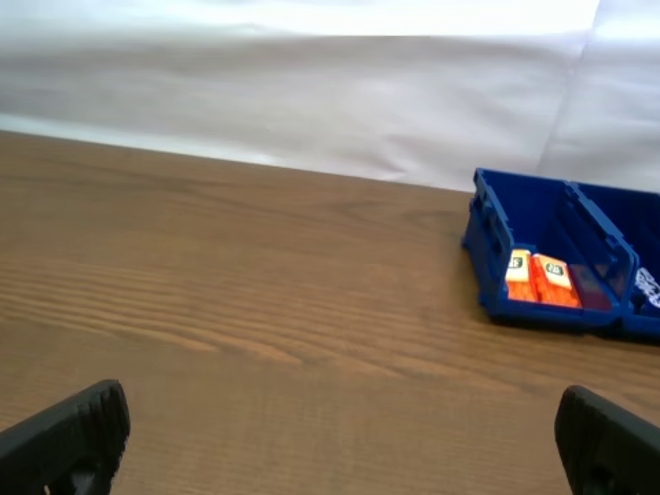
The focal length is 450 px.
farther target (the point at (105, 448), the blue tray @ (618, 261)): The blue tray @ (618, 261)
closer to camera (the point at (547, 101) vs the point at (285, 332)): The point at (285, 332)
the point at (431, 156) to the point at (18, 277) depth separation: 0.216 m
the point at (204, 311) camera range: 0.365 m
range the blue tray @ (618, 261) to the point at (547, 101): 0.261 m
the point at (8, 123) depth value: 0.644 m
